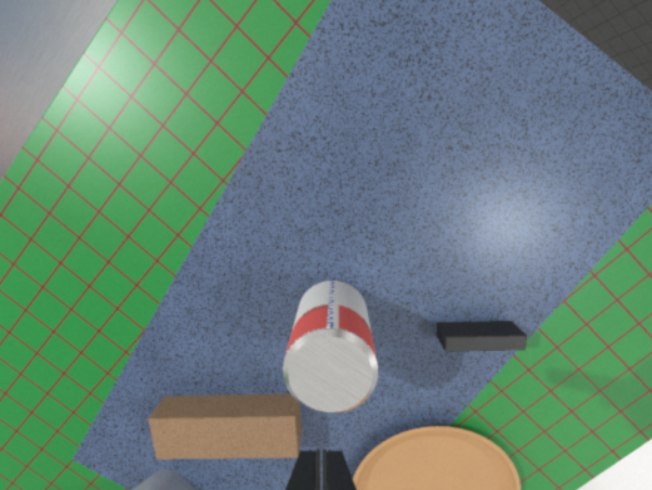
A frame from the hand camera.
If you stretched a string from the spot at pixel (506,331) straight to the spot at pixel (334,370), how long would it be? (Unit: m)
around 0.182 meters
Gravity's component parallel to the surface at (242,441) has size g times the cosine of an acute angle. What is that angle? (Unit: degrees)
around 90 deg
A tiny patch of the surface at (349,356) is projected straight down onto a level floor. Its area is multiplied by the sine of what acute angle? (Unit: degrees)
around 90 deg
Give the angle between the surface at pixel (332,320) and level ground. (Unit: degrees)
around 90 deg
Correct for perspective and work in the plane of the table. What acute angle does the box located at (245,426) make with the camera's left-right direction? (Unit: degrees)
around 3 deg
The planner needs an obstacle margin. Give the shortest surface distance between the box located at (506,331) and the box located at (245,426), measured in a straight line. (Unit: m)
around 0.152 meters
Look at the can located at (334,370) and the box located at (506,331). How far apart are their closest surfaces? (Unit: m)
around 0.068 meters
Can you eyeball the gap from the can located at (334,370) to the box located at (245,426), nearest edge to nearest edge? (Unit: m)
around 0.065 meters
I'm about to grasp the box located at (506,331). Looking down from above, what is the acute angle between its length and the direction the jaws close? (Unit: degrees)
around 3 deg
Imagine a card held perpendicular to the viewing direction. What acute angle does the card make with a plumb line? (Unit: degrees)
around 78 deg
